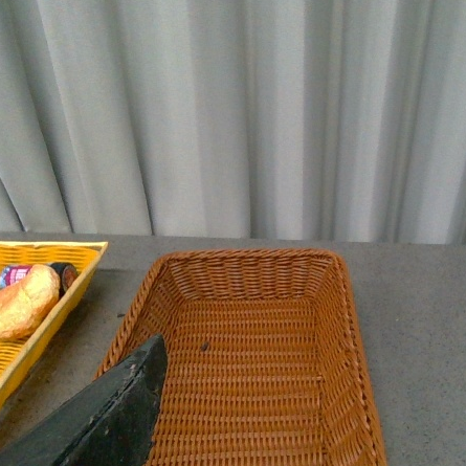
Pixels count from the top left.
1. Along the gripper's forward direction, how far do the fingertips have left to the brown basket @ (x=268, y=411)?
19.3 centimeters.
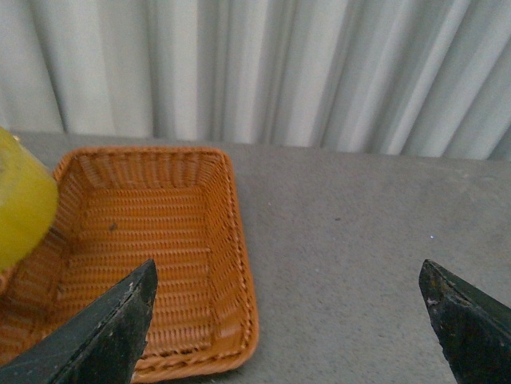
2. Along the gripper's forward direction, how far do the fingertips have left to the brown basket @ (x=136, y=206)?
32.4 centimeters.
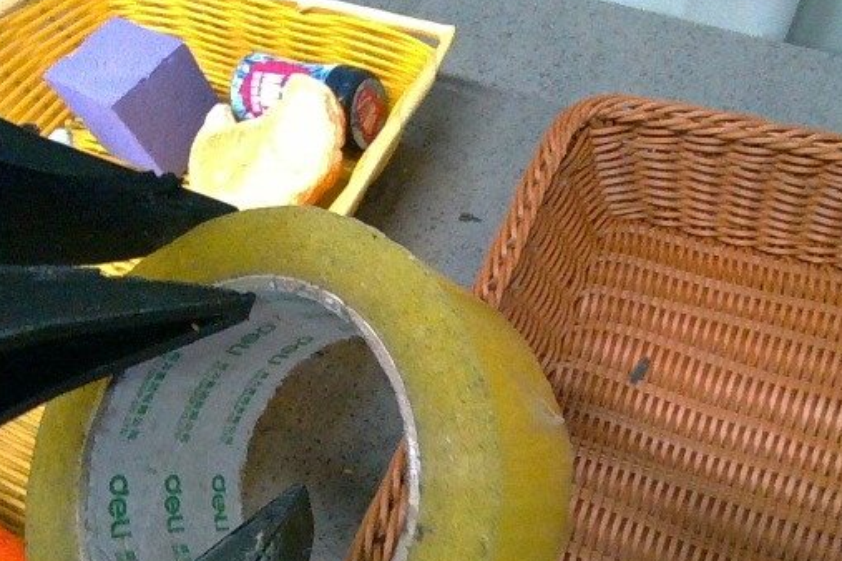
3. Along the gripper's forward direction, how far do the fingertips have left to the brown basket @ (x=776, y=319)?
22.1 centimeters.
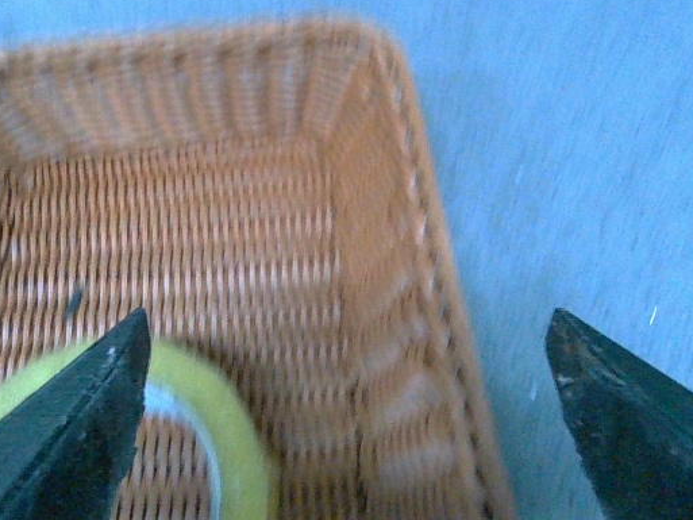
4. Along the gripper's forward direction, how far do the fingertips have left to the brown basket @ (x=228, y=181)?
18.1 centimeters.
